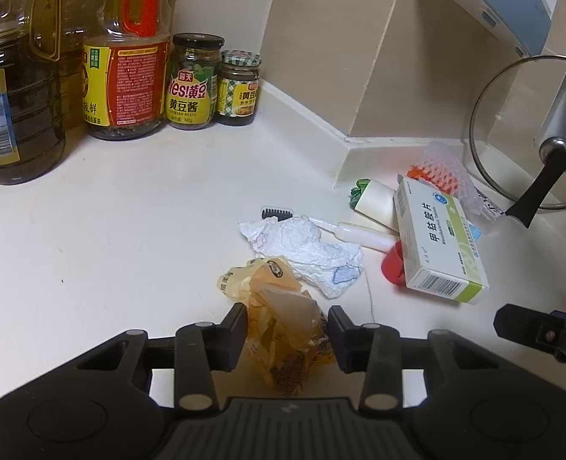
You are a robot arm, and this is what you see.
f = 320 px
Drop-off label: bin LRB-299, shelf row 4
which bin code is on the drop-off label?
The bin code is LRB-299.
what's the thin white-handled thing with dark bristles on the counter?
Looks like a toothbrush.
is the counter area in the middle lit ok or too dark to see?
Well lit, easy to see.
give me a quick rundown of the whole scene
A black two-fingered gripper is over a white counter, with a crumpled amber wrapper between its fingers. Behind it are some crumpled white paper and a cluster of small items, including a white and green box. Jars and large bottles stand along the back left, and the wall behind is tiled in beige.
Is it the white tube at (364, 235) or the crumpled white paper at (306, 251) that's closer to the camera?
The crumpled white paper
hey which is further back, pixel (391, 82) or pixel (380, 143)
Pixel (380, 143)
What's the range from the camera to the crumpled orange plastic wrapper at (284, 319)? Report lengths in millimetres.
About 140 mm
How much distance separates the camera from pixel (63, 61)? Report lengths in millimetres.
About 272 mm
